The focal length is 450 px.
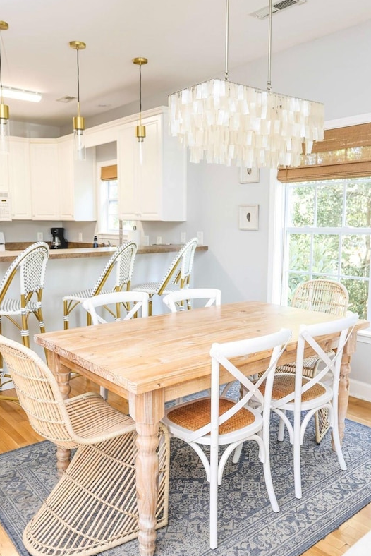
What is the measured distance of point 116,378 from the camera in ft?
5.61

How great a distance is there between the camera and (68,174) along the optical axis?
236 inches

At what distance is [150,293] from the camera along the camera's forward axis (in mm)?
3942

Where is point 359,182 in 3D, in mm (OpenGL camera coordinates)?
(1333, 733, -3476)

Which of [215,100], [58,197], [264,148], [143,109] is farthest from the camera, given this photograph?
[58,197]

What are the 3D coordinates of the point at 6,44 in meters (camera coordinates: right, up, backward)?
(-1.41, 1.83, -3.51)

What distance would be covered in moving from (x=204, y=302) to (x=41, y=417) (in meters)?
3.30

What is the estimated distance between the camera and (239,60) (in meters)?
4.02

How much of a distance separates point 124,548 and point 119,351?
807 millimetres

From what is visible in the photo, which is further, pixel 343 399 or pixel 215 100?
pixel 343 399

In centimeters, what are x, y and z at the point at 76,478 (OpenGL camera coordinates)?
(-52, -95, -213)

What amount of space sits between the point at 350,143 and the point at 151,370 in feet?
8.25

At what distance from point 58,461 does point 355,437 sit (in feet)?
5.95

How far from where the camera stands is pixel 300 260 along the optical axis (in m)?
3.94

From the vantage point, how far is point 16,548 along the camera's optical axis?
1.85m

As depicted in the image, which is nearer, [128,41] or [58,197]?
[128,41]

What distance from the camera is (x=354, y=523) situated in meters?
2.05

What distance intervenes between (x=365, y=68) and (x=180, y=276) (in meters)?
2.19

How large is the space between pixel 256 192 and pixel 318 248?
78cm

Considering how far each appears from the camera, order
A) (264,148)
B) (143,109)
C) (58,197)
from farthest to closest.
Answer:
1. (58,197)
2. (143,109)
3. (264,148)

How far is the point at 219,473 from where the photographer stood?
6.19 feet

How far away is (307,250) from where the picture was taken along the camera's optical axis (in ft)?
12.7

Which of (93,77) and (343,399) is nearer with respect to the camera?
(343,399)
